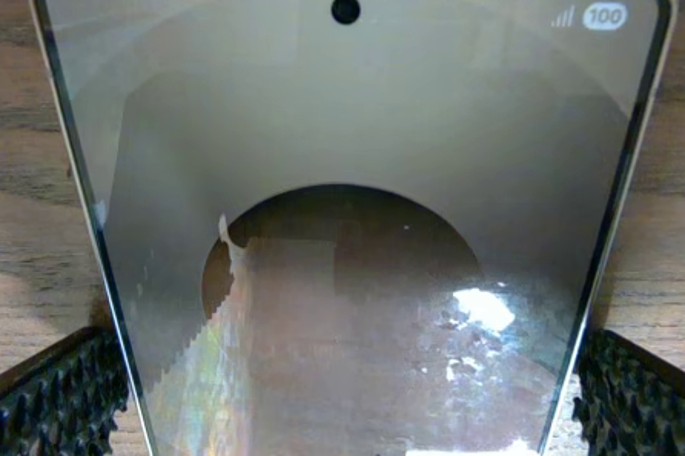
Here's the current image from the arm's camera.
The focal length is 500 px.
Operator: Distance, please: fingertips to the phone at (355, 211). In inches, please. Answer in JSON.
Robot: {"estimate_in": 1.4}
